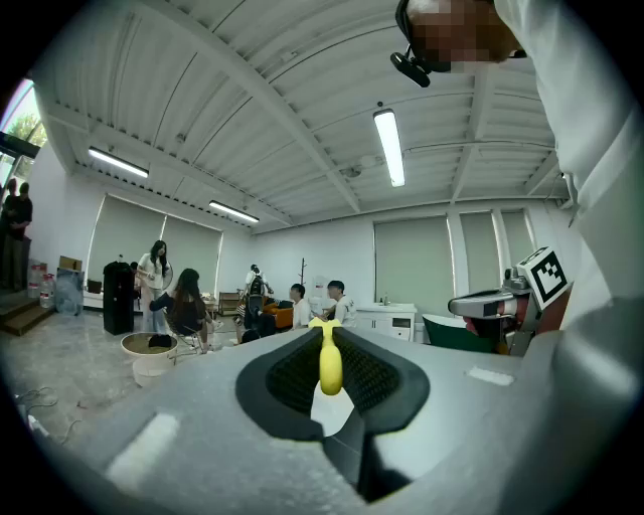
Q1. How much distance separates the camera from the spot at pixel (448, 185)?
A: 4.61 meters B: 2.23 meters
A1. B

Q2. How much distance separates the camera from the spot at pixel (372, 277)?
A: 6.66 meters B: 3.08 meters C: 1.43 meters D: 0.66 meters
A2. B

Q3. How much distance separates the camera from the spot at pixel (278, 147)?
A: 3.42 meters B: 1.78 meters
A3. B

